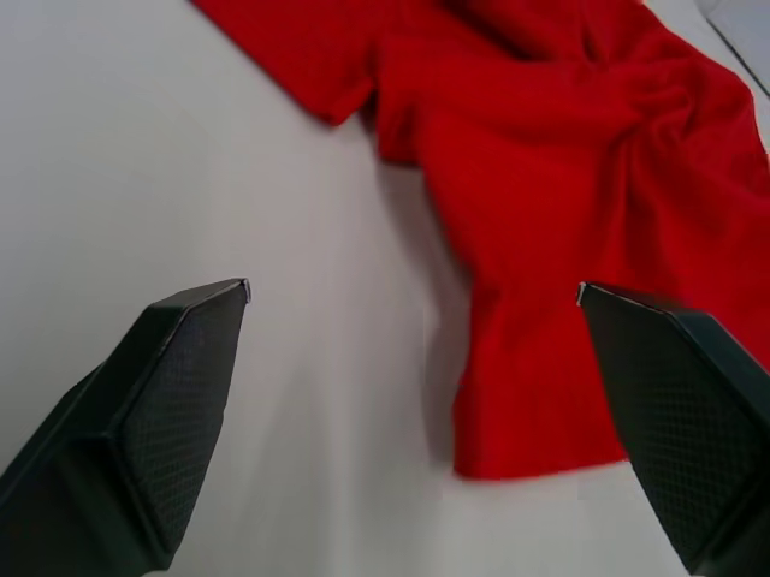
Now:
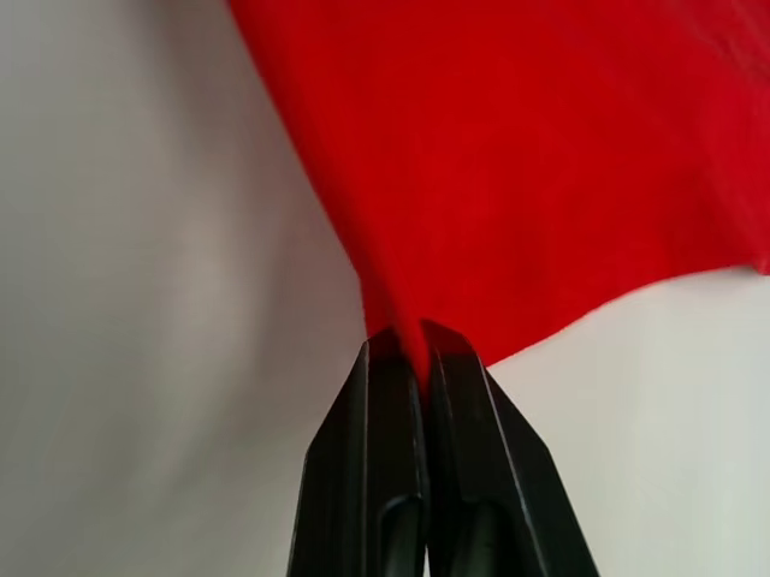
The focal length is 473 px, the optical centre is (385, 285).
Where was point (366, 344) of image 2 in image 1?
on the gripper
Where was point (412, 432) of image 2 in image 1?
on the gripper
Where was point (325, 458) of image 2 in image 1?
on the gripper
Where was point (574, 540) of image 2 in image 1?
on the gripper
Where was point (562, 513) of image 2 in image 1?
on the gripper
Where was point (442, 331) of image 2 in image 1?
on the gripper
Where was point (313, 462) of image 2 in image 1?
on the gripper
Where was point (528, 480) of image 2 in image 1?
on the gripper
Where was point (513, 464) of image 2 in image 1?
on the gripper
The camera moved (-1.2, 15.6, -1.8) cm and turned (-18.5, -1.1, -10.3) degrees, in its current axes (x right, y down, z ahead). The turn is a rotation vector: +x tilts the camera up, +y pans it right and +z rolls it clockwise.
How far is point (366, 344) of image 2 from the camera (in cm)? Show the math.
Same point in image 1: it moves with the camera, so can't triangulate
Depth by eye ~ 8.0 cm
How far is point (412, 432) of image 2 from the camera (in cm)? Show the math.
Same point in image 1: it moves with the camera, so can't triangulate
Depth by eye ~ 6.1 cm
